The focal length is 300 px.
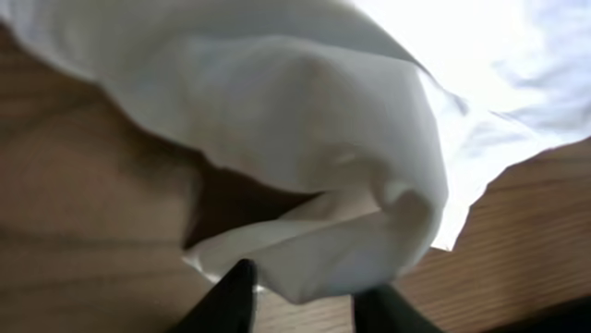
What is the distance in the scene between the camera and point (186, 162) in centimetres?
13.0

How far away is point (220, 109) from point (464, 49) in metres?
0.115

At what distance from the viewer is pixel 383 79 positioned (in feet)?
0.422

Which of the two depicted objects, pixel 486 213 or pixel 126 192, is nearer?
pixel 126 192

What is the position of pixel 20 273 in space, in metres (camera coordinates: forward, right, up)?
(0.127, -0.118, -0.045)

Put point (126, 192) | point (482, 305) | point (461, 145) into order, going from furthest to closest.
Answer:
1. point (482, 305)
2. point (461, 145)
3. point (126, 192)

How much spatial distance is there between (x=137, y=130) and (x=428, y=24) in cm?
13.2

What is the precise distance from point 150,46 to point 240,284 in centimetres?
9.3

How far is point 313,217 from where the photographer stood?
13.8 centimetres

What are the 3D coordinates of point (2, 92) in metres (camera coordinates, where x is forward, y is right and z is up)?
(0.107, -0.106, 0.027)

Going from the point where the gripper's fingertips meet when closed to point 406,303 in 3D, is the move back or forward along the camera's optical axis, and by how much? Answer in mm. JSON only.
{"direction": "back", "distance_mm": 31}

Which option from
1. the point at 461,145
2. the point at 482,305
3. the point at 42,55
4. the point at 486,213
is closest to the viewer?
the point at 42,55

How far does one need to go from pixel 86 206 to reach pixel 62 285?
0.133 ft

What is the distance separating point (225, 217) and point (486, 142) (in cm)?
14.1

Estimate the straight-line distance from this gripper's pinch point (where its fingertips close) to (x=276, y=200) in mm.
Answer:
53

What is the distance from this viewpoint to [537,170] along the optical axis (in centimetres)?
18.0

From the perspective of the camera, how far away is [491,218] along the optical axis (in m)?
0.183

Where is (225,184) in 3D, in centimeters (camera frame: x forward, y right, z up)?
(13.7, -3.3, -0.8)

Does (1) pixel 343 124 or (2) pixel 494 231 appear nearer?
(1) pixel 343 124

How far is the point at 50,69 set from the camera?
108mm

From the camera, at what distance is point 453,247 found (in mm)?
183

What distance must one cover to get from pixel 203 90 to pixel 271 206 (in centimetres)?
6.1

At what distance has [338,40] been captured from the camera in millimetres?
125

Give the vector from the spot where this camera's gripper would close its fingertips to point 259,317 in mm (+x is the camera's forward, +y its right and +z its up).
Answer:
(69, -20, -49)

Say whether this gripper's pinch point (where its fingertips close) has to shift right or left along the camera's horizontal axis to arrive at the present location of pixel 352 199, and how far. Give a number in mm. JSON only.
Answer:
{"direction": "right", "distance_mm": 25}

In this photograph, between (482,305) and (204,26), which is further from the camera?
(482,305)

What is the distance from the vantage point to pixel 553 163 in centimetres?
18.1
